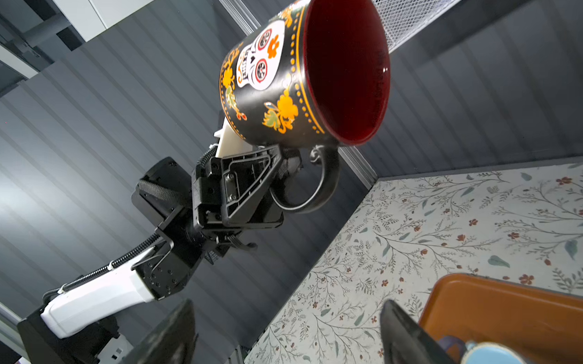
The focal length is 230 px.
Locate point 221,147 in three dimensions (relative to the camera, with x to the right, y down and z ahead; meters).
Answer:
(-0.082, -0.037, 0.269)

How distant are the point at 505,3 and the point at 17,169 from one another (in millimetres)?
1094

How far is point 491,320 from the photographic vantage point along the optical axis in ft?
1.115

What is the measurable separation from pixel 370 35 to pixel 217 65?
717mm

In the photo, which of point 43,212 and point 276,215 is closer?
point 276,215

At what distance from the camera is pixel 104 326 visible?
39.9 centimetres

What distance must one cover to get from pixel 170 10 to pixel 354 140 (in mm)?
853

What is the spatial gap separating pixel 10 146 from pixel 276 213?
2.616ft

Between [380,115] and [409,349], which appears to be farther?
[380,115]

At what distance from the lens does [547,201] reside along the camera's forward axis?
40.4cm

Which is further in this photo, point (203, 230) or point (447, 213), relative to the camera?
point (447, 213)

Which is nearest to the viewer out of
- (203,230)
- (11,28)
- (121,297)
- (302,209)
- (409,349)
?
(409,349)

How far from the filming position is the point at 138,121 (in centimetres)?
68.8

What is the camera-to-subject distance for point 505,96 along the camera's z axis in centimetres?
45.7

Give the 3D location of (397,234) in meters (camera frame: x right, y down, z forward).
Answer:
(0.269, 0.127, 0.605)

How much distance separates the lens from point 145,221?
68.6 centimetres

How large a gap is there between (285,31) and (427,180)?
668 mm

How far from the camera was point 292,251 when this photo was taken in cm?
84.0

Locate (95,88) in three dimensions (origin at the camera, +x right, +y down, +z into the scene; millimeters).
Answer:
(-560, -251, 652)

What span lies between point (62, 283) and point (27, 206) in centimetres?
21.1

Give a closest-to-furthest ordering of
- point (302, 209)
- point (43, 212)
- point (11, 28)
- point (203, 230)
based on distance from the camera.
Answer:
point (302, 209) → point (203, 230) → point (43, 212) → point (11, 28)

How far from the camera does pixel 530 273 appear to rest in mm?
350

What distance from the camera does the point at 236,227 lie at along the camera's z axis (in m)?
0.241
